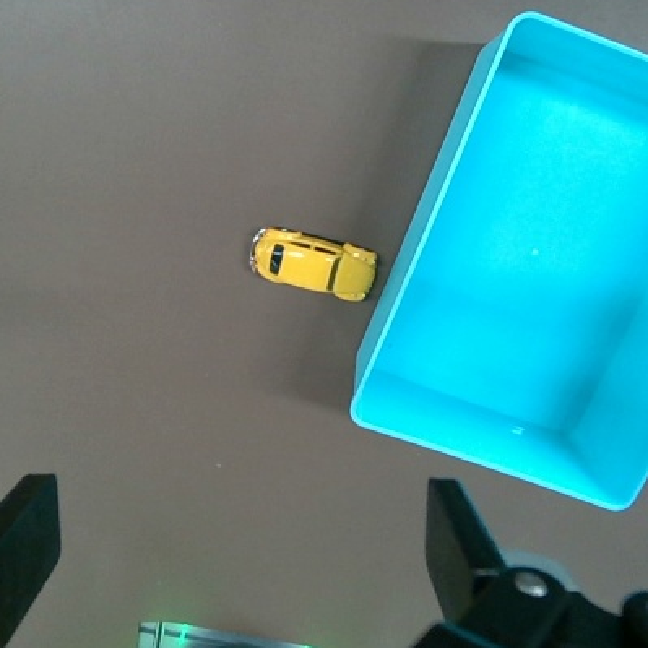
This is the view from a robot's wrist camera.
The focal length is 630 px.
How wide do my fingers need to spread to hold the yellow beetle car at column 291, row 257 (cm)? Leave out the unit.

4.5

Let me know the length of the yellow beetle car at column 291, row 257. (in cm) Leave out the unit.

10.9

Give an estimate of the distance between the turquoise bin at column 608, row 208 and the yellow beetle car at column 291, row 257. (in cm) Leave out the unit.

27.8

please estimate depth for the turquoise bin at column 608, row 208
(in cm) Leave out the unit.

54.2

